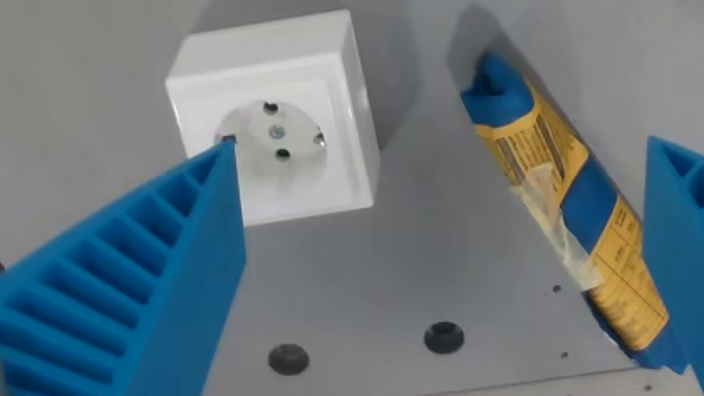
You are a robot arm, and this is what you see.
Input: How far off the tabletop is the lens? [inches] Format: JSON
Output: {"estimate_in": 14.4}
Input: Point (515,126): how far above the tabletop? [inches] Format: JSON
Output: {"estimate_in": 1.4}
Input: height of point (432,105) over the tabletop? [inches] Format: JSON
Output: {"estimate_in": 0.0}
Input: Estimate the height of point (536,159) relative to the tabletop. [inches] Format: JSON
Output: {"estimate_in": 1.3}
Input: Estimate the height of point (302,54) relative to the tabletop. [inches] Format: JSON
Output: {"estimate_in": 1.6}
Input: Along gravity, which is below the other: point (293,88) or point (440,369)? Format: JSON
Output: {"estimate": "point (440,369)"}
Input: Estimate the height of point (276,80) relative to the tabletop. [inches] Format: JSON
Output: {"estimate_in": 1.8}
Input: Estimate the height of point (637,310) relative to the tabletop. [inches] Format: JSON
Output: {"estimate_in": 1.4}
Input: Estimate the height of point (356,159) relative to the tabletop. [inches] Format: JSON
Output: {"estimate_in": 1.8}
